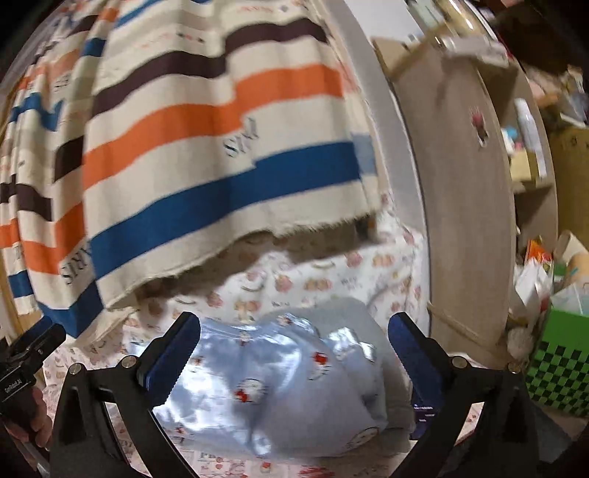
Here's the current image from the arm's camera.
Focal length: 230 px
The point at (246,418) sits 15.4 cm from the camera.
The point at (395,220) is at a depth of 48.7 cm.
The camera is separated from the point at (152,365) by 6.1 cm.
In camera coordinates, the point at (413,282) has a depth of 40.1 cm.
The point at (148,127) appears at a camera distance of 25.4 cm.
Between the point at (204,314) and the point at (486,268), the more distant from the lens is the point at (204,314).
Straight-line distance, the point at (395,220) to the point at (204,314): 45.5 cm.
